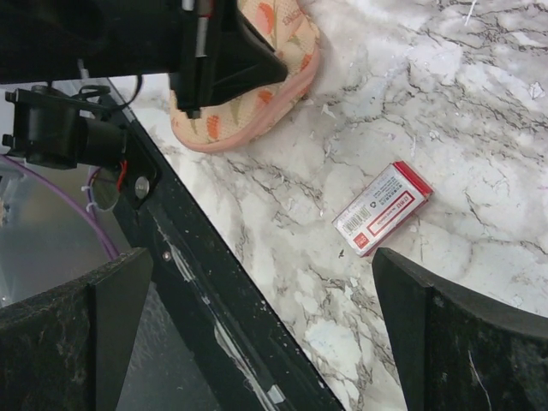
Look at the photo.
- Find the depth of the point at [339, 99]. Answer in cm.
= 33.1
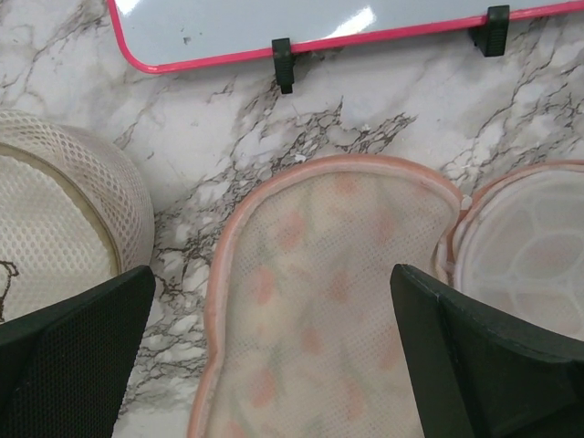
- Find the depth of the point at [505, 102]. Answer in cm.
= 28.8
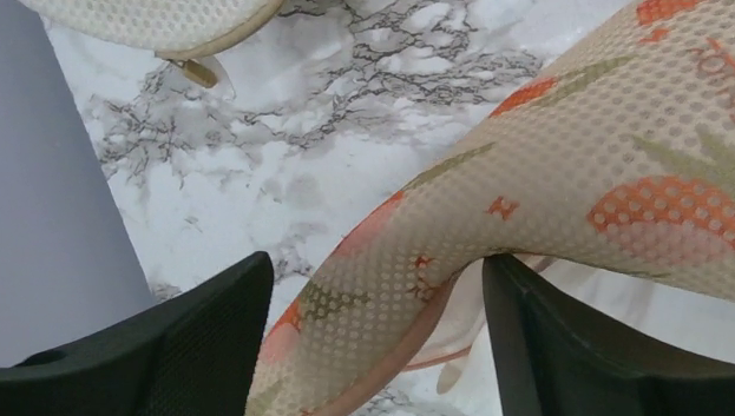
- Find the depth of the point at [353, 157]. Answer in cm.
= 28.8
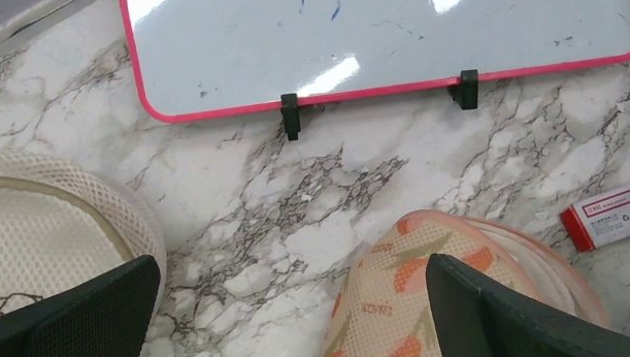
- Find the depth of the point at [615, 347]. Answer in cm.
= 7.1
